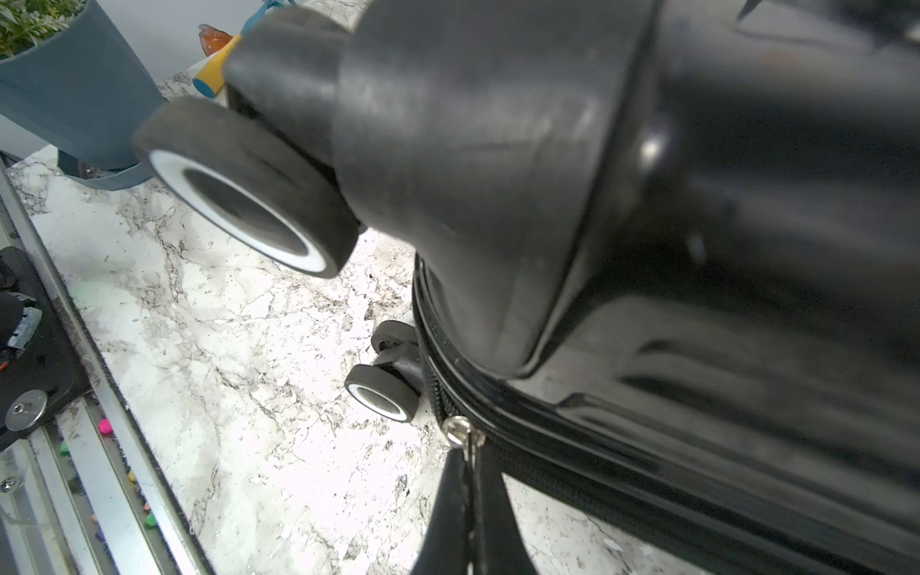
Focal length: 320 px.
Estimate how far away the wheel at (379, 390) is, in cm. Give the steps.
Physical size: about 5.3 cm
Edges: (348, 374), (416, 410)
Size in the image = sqrt((416 - 348)^2 + (410 - 374)^2) = 77 px
Distance from the camera = focal length * physical size / size in the image = 320 * 5.3 / 77 = 22.0 cm
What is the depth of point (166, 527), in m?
0.227
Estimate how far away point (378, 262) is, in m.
0.312
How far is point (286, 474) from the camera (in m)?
0.239
